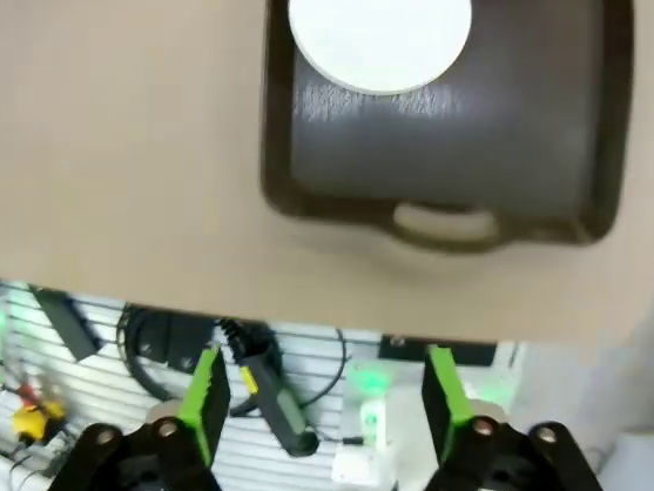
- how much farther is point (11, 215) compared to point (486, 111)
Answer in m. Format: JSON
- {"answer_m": 0.068}
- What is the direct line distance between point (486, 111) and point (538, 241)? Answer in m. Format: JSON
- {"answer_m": 0.108}
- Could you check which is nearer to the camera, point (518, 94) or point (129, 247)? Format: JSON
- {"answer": "point (518, 94)"}
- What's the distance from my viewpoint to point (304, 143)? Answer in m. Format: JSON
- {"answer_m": 0.320}
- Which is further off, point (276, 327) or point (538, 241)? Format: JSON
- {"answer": "point (276, 327)"}
